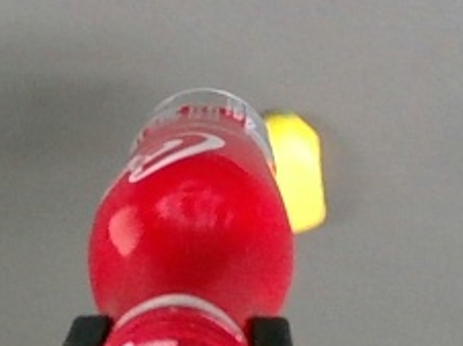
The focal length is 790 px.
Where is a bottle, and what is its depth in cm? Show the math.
Location: (191, 244)
Edges: (97, 298), (283, 298)
Size in pixels = 283 - 97 = 186 px
True size ≈ 4.0 cm
Distance from the camera = focal length × true size / size in pixels = 790 × 4.0 / 186 = 17.0 cm
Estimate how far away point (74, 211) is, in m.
0.553
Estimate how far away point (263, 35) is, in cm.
52.1
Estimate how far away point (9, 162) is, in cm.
54.3
